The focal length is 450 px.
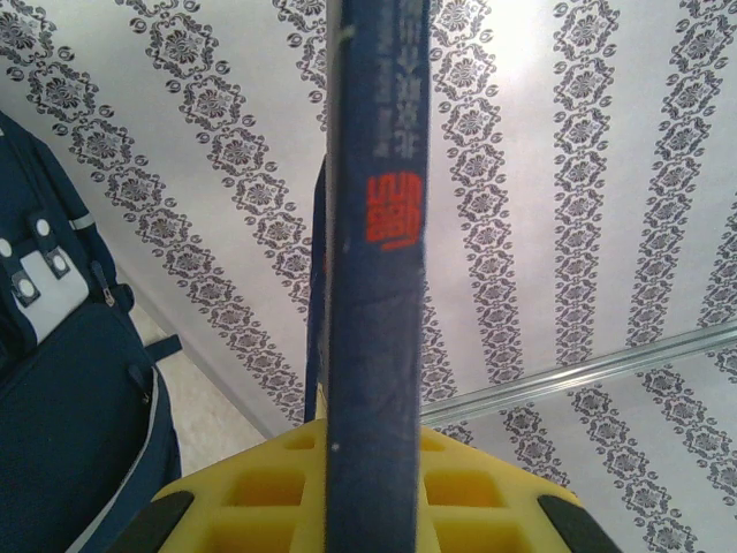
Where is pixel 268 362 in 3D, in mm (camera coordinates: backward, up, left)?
(-777, -140, 158)

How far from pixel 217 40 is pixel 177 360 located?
1.385 feet

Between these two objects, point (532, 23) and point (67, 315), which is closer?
point (67, 315)

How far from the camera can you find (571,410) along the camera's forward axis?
0.855m

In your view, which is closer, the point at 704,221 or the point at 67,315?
the point at 67,315

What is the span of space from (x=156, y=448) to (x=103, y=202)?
300mm

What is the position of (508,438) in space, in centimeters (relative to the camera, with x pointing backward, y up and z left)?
(-85.8, -30.0, -28.1)

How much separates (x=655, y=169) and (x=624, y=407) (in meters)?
0.451

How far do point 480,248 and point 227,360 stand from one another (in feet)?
1.468

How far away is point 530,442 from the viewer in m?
0.839

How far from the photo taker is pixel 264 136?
512mm

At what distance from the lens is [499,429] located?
0.874m

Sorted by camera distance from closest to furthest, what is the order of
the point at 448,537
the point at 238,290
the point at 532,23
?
the point at 448,537
the point at 532,23
the point at 238,290

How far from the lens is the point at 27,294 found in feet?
1.130

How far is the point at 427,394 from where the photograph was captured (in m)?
0.901

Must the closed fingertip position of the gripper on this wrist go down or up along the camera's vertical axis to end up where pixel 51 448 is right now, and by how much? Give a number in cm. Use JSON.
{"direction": "down", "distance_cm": 8.7}

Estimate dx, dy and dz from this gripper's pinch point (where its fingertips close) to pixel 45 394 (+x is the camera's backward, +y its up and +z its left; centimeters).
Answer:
(-23.7, -5.0, 23.4)

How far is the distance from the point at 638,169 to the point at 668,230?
0.484ft

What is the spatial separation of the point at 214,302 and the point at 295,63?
36.0cm

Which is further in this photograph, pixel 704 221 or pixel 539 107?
pixel 704 221

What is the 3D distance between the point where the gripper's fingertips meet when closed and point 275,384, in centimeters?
75.8

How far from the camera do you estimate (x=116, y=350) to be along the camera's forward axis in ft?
1.407

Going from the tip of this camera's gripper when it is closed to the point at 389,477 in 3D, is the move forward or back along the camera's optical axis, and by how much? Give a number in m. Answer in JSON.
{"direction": "back", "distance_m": 0.041}

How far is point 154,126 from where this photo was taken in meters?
0.488

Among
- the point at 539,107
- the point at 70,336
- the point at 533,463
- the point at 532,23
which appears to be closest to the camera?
the point at 70,336

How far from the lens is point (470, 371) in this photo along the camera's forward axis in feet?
2.846

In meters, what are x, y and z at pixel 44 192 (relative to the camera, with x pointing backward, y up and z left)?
(-0.416, 0.081, 0.294)
